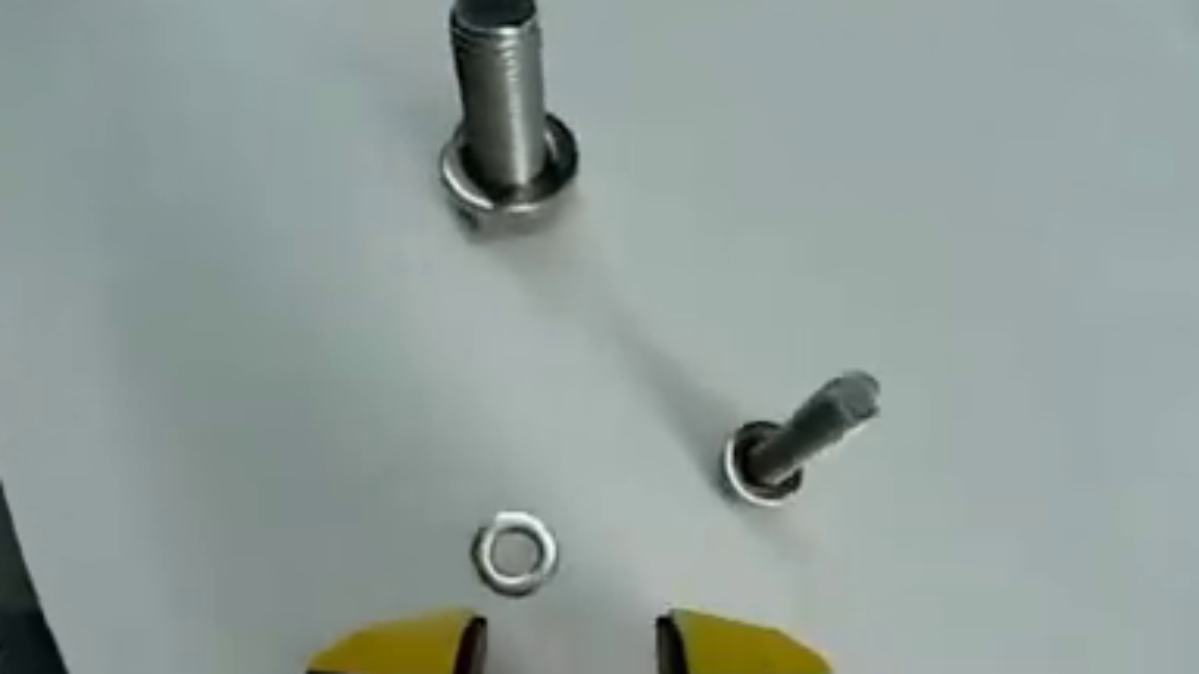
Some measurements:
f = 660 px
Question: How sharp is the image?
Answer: The image is somewhat soft and blurry, with little fine detail.

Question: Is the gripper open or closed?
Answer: Open

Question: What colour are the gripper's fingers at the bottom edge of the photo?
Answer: Yellow with dark tips

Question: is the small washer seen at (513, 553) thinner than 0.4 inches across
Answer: no

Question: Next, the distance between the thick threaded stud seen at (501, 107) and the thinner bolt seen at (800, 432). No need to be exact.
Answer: That's roughly 4 inches.

